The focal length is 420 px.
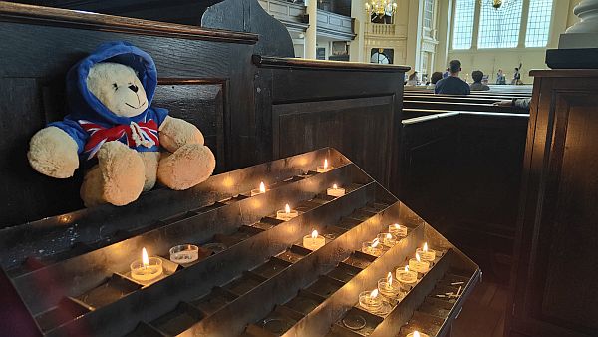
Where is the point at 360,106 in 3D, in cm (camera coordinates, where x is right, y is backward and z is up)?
(30, -208, 31)

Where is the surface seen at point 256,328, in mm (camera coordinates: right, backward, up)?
(-74, -736, -279)

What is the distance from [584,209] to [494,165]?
1.08 metres

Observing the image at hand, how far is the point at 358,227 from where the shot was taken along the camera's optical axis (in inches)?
43.8

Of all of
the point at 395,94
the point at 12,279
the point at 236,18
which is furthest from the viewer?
the point at 395,94

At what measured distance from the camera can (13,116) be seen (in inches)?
34.3

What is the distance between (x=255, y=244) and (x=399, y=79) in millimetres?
1727

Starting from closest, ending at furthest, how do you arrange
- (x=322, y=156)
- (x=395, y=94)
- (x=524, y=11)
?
(x=322, y=156)
(x=395, y=94)
(x=524, y=11)

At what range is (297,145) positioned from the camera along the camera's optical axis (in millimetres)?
1756

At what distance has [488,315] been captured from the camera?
2475mm

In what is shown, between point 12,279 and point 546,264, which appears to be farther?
point 546,264

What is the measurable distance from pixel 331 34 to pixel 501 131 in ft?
38.6

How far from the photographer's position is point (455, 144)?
3.12 m

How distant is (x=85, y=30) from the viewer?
0.96m

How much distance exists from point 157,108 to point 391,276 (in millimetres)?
722

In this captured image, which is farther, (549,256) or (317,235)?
(549,256)

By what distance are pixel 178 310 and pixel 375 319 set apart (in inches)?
15.5

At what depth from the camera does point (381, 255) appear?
3.44ft

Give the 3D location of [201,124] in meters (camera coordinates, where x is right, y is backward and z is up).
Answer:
(-0.30, -1.29, 0.14)

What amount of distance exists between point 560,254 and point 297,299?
173 centimetres

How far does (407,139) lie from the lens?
8.44 ft

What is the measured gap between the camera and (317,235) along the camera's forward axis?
1050 mm

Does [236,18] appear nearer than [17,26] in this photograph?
No
